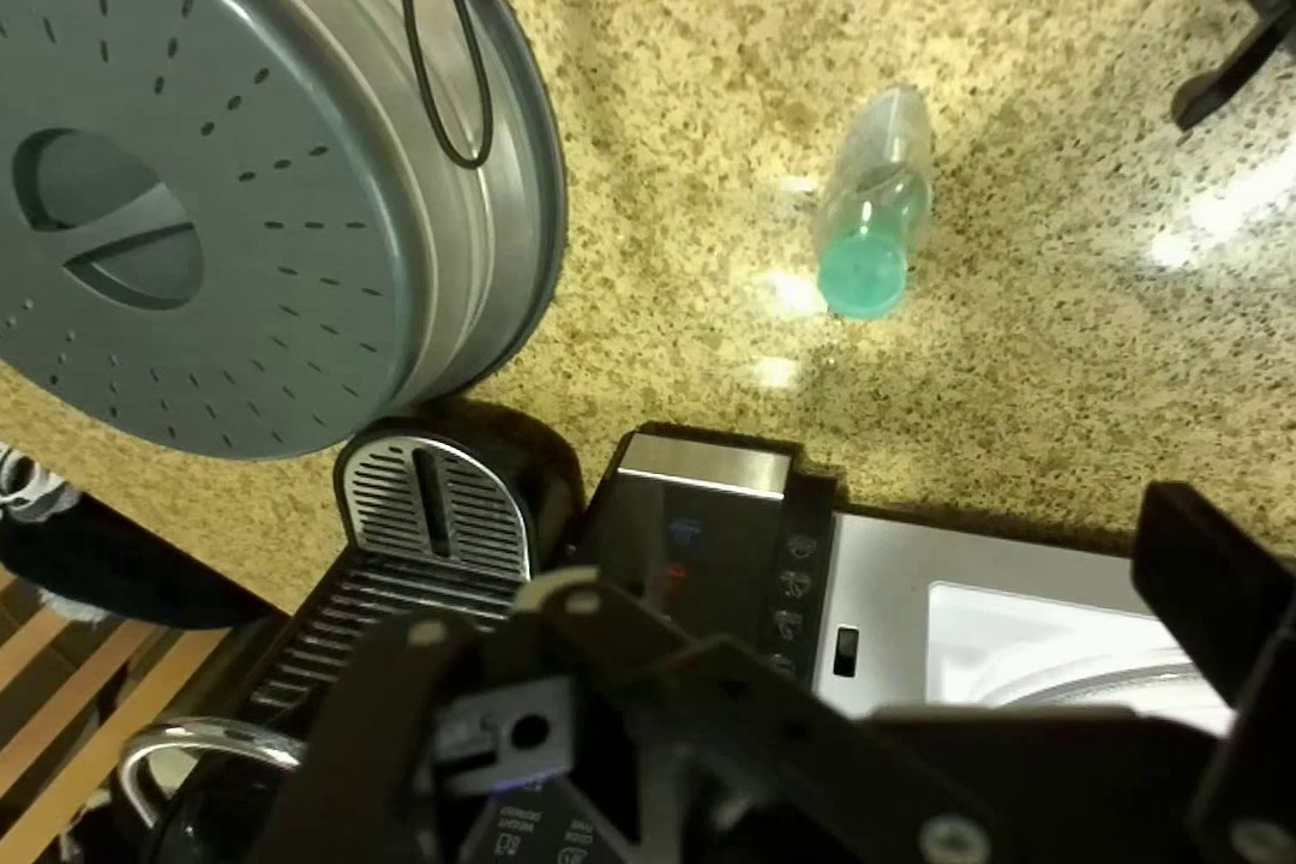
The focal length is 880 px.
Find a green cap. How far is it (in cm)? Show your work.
Position in the image: (863, 268)
Endpoints: (819, 274), (906, 274)
Span in pixels = 906 - 819 = 87 px
Actual span ~ 2.2 cm
Distance = focal length * actual span / span in pixels = 880 * 2.2 / 87 = 22.3 cm
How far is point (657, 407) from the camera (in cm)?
40.9
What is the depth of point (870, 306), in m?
0.228
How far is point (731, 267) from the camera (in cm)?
35.8
